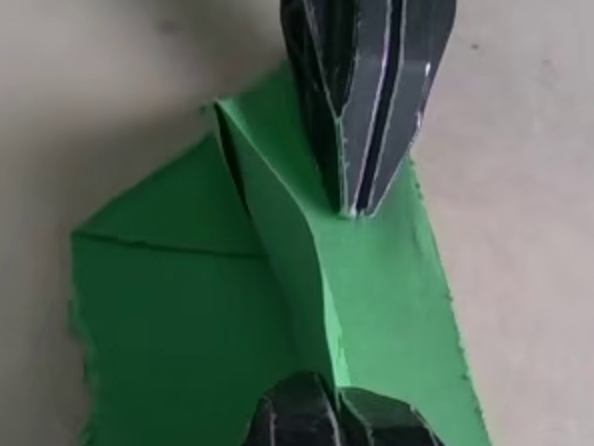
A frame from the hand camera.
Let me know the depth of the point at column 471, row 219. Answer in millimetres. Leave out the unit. 174
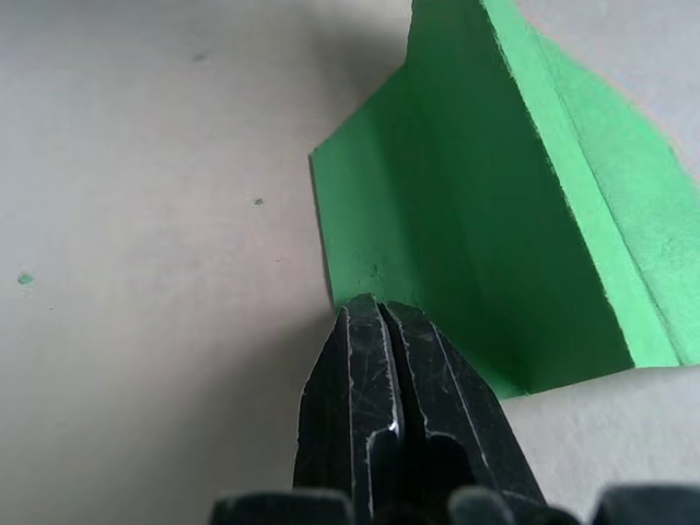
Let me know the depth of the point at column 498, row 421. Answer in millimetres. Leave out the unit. 62
